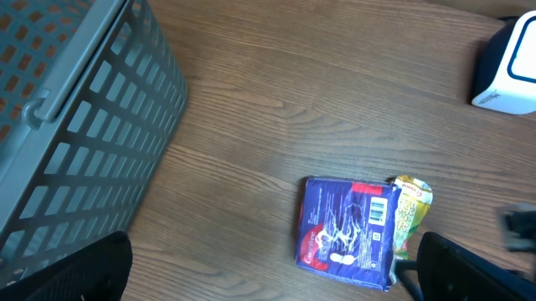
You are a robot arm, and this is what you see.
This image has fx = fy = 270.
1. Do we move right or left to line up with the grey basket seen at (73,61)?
left
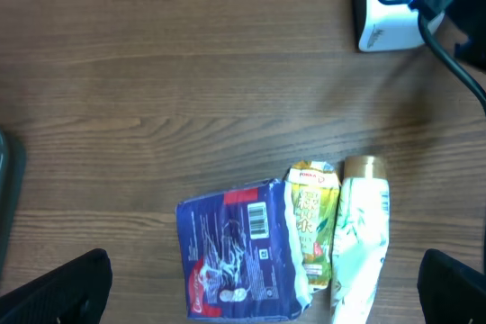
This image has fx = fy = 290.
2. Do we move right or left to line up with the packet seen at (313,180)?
right
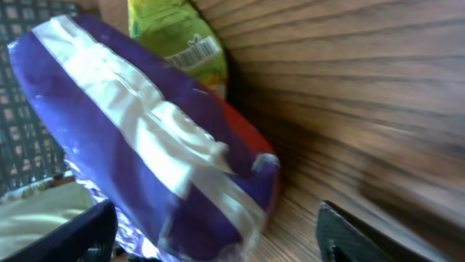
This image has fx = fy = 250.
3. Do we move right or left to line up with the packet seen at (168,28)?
left
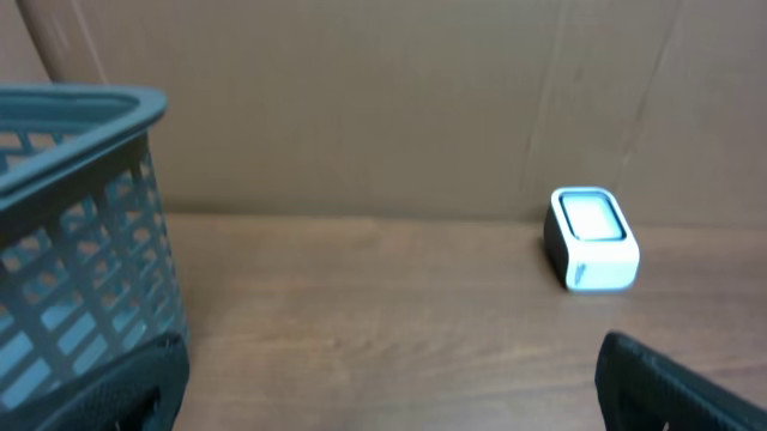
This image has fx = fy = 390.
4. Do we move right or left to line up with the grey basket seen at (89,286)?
left
